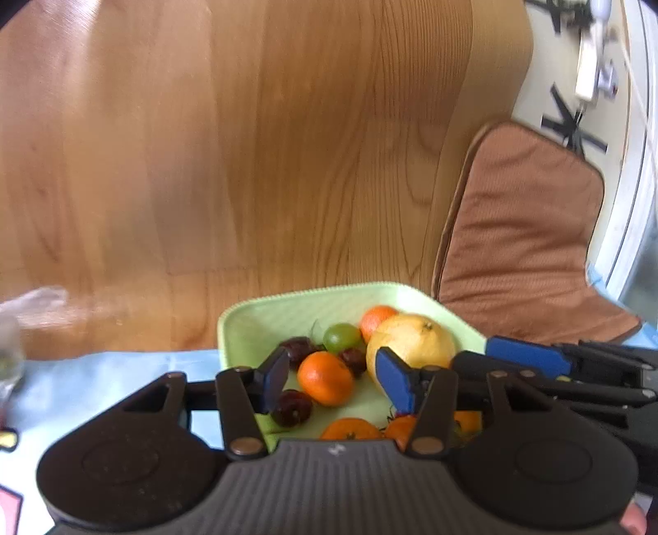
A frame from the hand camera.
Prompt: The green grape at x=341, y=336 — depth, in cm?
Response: 24.2 centimeters

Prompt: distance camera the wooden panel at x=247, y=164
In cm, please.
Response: 22.7 centimeters

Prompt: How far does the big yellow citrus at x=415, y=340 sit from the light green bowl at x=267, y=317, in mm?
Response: 117 millimeters

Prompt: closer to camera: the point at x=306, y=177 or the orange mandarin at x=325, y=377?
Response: the orange mandarin at x=325, y=377

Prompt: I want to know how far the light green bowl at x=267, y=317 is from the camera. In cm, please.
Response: 24.0 centimeters

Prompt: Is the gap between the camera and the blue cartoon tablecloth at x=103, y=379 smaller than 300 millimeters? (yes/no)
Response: yes

